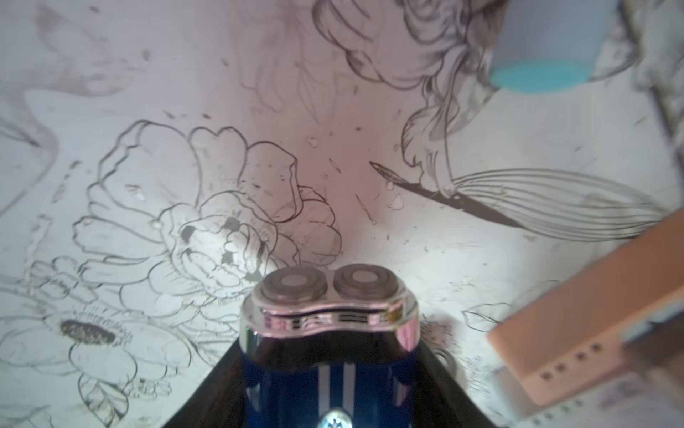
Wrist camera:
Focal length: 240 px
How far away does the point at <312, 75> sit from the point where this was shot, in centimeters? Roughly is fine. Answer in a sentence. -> The point at <312, 75> appears at a camera distance of 9 centimetres.
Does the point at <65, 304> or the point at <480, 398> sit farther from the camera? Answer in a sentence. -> Checking the point at <65, 304> against the point at <480, 398>, the farther from the camera turns out to be the point at <480, 398>.
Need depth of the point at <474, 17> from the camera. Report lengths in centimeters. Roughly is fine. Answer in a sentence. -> The picture puts the point at <474, 17> at a depth of 9 centimetres.
